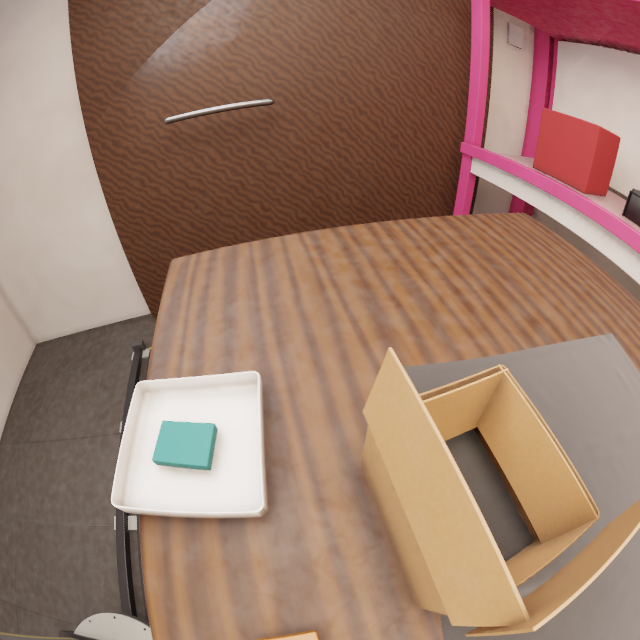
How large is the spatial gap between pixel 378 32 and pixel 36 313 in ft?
8.604

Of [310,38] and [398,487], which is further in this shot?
[310,38]

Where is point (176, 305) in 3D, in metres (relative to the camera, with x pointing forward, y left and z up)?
(0.654, 0.331, 0.033)

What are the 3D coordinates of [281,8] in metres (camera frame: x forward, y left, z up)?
(0.830, 0.167, 1.352)

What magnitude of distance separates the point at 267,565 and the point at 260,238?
1523 mm

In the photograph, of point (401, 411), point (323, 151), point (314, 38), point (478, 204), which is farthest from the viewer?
point (478, 204)

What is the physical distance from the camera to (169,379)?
17.89 inches

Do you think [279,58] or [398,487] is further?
[279,58]

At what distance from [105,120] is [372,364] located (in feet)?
4.932

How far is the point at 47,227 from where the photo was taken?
1185mm

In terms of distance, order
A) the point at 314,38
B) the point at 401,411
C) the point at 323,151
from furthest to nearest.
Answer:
the point at 323,151 → the point at 314,38 → the point at 401,411

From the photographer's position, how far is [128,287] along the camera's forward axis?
5.276 ft

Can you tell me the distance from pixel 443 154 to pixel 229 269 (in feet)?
4.819

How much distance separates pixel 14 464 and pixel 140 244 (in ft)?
4.719

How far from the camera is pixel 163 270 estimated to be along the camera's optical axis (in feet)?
5.040

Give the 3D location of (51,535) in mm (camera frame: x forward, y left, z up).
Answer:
(714, 1159, -930)

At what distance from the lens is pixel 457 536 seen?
148 mm

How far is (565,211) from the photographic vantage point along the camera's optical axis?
0.903 meters

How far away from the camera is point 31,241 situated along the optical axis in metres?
1.184

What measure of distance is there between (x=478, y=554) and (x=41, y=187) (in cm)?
200.5

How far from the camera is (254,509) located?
33.4cm

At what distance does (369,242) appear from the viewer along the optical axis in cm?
82.7
